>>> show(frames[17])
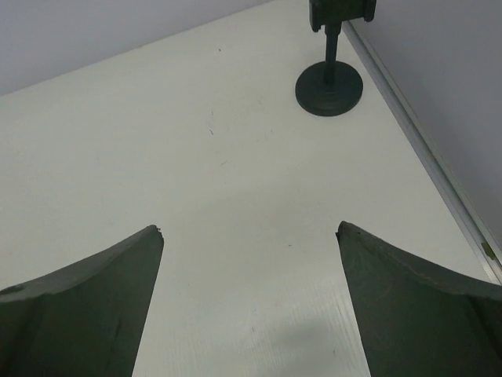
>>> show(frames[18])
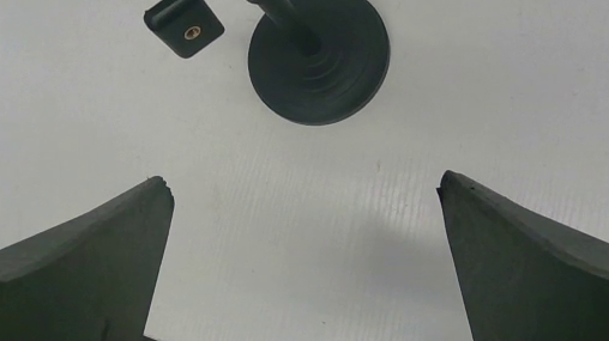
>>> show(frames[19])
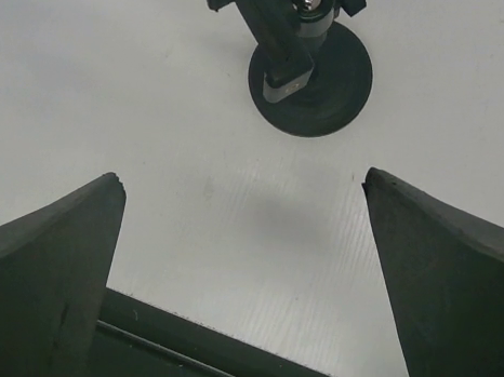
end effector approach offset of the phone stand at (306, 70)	7.0 cm
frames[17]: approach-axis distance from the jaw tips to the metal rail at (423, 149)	26.7 cm
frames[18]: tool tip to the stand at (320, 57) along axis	18.1 cm
